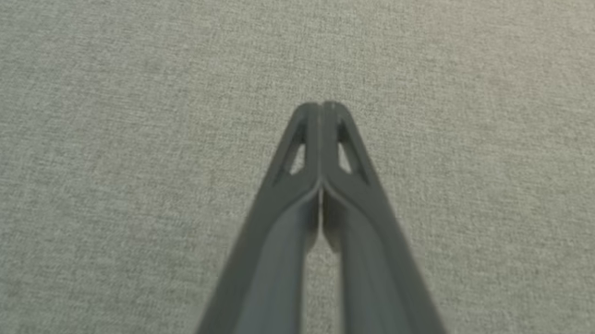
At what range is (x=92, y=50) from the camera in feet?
0.652

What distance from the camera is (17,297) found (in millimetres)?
146

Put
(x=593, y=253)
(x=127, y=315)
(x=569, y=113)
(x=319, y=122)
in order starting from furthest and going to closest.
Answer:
(x=569, y=113) → (x=593, y=253) → (x=127, y=315) → (x=319, y=122)

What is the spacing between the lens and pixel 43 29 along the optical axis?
20.3 cm

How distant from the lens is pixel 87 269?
153mm

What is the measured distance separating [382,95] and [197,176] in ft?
0.292

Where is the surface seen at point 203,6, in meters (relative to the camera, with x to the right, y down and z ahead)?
(-0.048, -0.082, 0.222)

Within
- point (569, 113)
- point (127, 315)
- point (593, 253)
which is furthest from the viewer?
point (569, 113)

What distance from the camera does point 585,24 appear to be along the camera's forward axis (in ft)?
0.824

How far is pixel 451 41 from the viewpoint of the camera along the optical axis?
228 millimetres

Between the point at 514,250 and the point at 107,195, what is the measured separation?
15.0cm

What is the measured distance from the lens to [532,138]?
0.198m

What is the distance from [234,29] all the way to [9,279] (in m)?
0.135

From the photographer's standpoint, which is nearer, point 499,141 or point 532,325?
point 532,325

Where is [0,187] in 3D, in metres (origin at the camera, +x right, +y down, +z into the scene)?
(-0.104, 0.007, 0.161)

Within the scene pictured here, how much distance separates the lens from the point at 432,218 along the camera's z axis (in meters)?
0.175

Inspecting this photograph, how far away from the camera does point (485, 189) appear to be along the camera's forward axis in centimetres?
18.3

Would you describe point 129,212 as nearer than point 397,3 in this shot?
Yes

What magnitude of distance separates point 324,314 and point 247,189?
51mm

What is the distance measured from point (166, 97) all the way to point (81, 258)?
2.76 inches

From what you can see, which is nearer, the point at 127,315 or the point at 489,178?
the point at 127,315

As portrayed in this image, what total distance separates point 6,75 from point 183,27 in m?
0.078

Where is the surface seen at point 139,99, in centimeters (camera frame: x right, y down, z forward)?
(-6.6, -2.9, 18.7)
